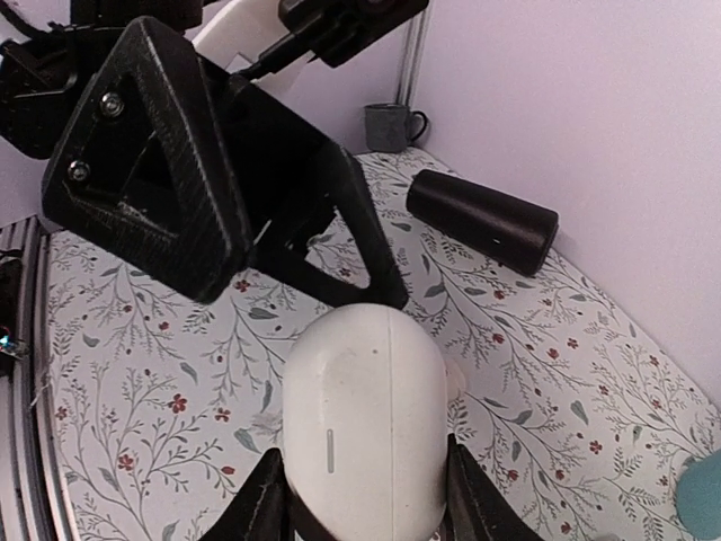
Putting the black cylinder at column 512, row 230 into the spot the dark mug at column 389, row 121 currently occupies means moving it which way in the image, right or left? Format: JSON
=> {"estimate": "left"}
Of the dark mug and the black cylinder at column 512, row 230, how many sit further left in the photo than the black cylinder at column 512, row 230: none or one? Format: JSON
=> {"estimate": "one"}
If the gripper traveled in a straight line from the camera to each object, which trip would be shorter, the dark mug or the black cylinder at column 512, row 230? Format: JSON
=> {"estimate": "the black cylinder"}
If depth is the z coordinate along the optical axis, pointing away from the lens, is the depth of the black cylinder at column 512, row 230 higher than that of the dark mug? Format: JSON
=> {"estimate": "no"}
